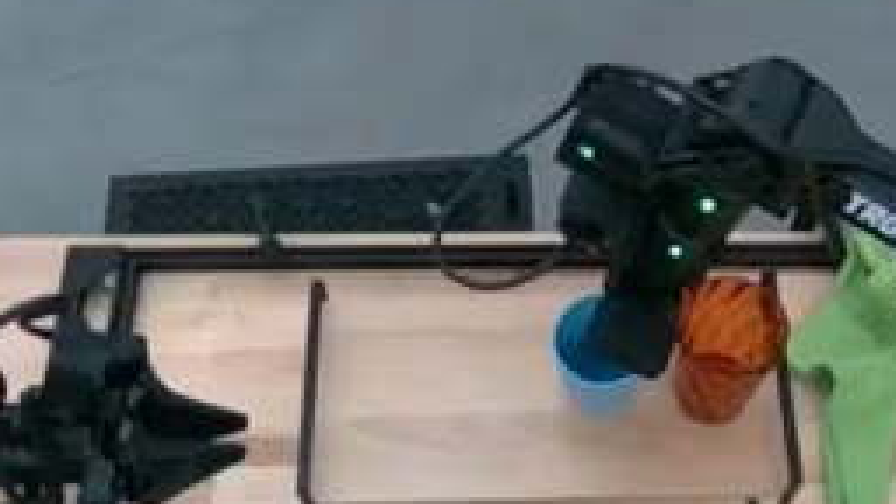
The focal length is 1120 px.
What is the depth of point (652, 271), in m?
0.796
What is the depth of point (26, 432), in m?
0.720
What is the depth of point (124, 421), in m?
0.772
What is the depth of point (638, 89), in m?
0.695
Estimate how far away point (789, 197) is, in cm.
66.8
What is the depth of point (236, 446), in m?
0.755
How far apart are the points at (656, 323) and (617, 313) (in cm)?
2.9
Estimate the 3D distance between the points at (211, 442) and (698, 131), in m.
0.377
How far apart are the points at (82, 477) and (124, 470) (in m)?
0.041
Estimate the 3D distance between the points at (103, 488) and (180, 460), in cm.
7.6
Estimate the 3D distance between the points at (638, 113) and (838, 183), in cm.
13.1
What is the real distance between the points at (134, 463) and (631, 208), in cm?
37.3
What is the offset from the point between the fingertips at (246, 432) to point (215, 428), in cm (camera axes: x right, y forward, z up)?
-2.6, 1.4, 0.2
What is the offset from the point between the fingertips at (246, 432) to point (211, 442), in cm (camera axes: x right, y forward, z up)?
-1.7, -2.6, -0.7
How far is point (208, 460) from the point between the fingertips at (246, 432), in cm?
3.7
